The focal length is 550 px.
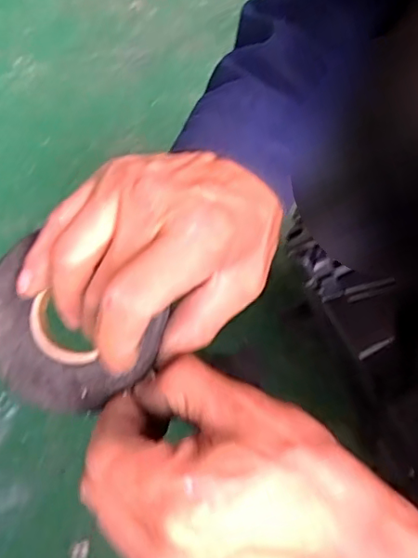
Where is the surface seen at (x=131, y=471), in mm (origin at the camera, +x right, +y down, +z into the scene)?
(-30, 72, 218)

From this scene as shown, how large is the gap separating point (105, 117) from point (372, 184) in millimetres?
459

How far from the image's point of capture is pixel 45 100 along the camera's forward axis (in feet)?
2.355

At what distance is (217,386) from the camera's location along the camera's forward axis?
0.803 ft

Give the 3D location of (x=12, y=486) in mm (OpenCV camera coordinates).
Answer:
(-195, 203, 567)

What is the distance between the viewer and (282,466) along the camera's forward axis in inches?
8.61

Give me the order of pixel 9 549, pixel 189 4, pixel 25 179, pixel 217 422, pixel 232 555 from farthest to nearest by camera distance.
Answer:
1. pixel 189 4
2. pixel 25 179
3. pixel 9 549
4. pixel 217 422
5. pixel 232 555

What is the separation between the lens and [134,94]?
0.735m

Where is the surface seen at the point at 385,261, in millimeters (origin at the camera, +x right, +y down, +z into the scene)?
(126, -13, 394)

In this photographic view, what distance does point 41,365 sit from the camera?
261 mm

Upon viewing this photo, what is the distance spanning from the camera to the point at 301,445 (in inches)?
9.02

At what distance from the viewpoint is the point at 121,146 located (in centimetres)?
73.0

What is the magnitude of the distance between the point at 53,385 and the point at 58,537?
0.359 meters

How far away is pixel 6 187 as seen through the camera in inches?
27.12

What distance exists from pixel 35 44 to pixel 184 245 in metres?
0.664

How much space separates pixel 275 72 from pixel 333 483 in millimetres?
209

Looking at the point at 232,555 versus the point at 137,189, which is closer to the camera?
the point at 232,555

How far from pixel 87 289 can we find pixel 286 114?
166 mm

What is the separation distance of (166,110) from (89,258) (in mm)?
548

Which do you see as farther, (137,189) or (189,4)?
(189,4)

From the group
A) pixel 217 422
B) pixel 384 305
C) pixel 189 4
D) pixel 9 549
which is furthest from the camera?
pixel 189 4

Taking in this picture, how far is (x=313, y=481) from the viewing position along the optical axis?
8.69 inches
